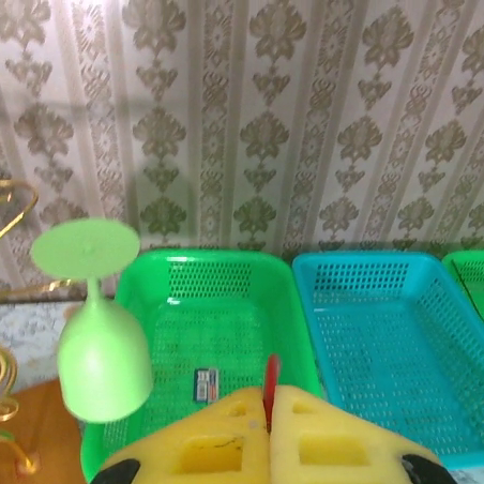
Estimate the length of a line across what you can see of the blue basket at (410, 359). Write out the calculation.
Real size ≈ 35.9 cm
Edges: (333, 251), (474, 465)
Size in the image = √((474 - 333)² + (465 - 251)²) = 256 px
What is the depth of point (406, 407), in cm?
61.1
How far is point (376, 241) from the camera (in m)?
0.749
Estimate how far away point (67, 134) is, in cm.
52.8
